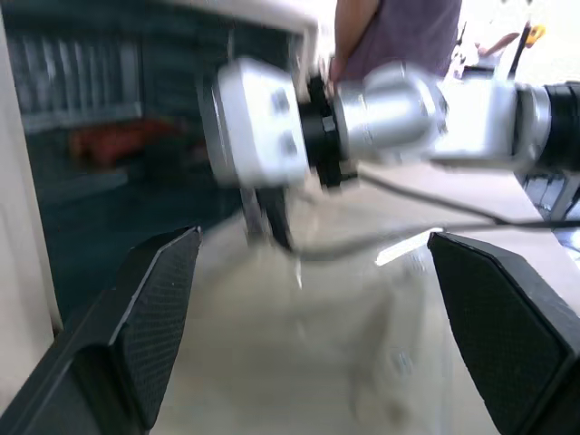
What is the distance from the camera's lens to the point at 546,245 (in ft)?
1.21

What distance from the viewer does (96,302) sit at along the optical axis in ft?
0.21

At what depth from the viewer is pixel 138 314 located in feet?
0.20

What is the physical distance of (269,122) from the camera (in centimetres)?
14.8

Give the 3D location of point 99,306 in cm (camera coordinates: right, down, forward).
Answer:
(-3.3, 1.5, 6.2)

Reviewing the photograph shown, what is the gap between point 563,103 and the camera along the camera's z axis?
0.637ft

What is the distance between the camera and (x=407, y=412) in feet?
0.60

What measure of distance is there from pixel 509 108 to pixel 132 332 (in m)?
0.22

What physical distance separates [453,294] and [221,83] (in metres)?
0.11

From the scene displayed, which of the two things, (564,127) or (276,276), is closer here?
(564,127)

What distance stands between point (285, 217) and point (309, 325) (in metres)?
0.08

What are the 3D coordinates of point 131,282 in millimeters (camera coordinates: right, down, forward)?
(-29, 12, 66)

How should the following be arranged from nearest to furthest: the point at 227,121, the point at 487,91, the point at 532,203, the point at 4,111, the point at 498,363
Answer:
1. the point at 498,363
2. the point at 4,111
3. the point at 227,121
4. the point at 487,91
5. the point at 532,203

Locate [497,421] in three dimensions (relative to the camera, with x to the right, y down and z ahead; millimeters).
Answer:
(41, 40, 69)

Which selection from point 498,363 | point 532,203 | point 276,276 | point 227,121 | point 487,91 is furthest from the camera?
point 532,203

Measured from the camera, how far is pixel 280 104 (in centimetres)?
15.3

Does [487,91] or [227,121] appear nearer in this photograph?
[227,121]

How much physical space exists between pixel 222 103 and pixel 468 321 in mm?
113

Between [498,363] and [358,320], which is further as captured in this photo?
[358,320]

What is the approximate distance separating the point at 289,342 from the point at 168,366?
0.15 metres

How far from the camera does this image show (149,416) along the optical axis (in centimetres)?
6.7

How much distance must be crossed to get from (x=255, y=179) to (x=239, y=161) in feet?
0.03

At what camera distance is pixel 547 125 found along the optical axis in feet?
0.64
